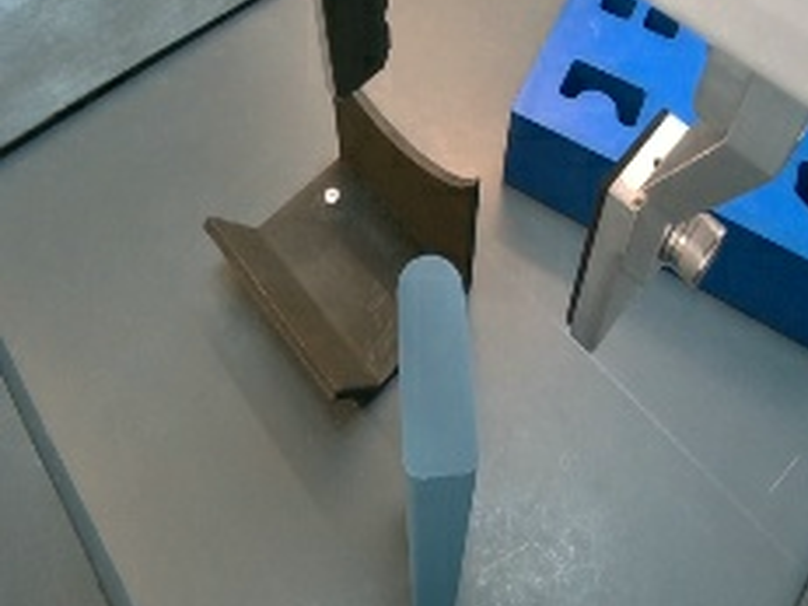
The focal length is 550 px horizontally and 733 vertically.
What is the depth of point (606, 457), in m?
0.296
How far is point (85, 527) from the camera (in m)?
0.275
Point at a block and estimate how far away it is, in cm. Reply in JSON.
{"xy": [438, 446], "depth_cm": 13.9}
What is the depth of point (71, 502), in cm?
28.0
